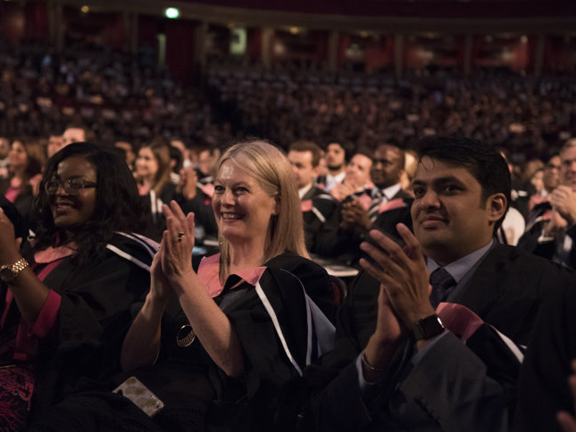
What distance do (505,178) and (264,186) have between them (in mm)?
891

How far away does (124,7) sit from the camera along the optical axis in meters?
30.3

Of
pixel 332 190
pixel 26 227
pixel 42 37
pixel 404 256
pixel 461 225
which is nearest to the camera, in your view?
pixel 404 256

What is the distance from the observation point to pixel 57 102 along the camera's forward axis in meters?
20.6

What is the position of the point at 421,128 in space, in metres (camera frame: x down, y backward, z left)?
(-3.20, -24.92, -4.84)

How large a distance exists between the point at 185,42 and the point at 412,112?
39.5ft

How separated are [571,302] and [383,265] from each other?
45cm

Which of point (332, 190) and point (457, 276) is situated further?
point (332, 190)

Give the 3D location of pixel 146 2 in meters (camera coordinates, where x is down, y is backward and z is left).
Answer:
(-9.52, -30.37, 6.28)

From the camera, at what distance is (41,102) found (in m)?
18.7

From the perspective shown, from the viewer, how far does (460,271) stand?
2089mm

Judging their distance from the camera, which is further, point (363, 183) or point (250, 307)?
point (363, 183)

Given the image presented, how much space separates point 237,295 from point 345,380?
2.08 feet

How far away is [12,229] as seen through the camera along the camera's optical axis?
2515mm

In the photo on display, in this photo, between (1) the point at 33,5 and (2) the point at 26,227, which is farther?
(1) the point at 33,5

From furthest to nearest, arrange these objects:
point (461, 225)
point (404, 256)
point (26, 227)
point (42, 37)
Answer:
point (42, 37), point (26, 227), point (461, 225), point (404, 256)

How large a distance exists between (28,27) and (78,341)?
31309mm

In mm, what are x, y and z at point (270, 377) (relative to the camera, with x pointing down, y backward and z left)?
(503, -2134, 56)

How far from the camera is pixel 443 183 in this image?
212 cm

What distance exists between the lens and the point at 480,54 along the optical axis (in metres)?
36.1

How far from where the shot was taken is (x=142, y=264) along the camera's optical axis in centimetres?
277

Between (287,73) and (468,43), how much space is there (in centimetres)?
1002

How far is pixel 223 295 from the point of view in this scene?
97.7 inches
